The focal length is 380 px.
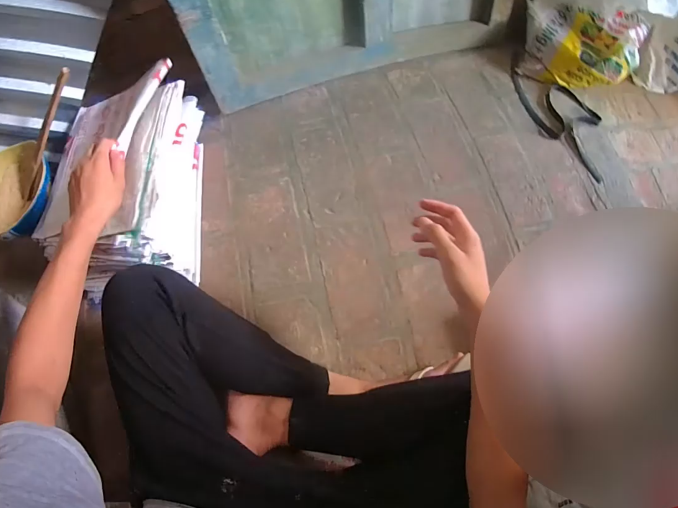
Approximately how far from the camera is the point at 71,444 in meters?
0.235

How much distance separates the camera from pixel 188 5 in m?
0.516

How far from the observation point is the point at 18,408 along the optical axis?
247 millimetres

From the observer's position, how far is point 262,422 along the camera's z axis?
0.505m

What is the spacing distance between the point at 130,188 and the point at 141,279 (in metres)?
0.172

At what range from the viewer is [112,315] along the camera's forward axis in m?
0.448

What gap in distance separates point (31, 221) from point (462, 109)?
950 millimetres

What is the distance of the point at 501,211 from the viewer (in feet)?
2.339

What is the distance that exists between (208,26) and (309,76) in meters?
0.278

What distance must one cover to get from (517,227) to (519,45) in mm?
536

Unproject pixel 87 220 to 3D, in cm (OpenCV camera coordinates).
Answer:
(-30.7, -4.2, 39.5)

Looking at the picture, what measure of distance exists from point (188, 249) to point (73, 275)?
1.061 ft

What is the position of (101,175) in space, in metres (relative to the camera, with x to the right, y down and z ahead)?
(-0.307, -0.106, 0.420)

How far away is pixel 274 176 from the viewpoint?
2.491 ft

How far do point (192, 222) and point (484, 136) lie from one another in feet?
2.117

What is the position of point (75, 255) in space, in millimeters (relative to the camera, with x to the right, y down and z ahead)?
(-305, 1, 368)

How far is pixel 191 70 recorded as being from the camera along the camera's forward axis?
0.797m

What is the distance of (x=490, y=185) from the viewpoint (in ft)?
2.425
